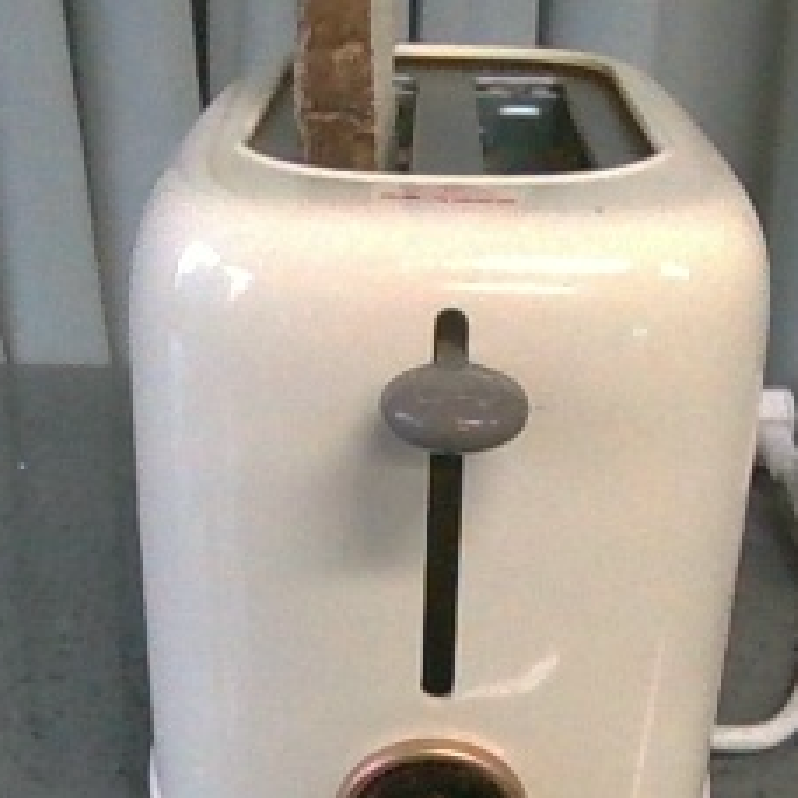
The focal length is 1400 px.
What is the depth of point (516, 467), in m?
0.249
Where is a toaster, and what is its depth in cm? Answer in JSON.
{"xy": [449, 390], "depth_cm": 22.5}
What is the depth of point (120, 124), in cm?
56.6
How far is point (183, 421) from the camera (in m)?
0.256
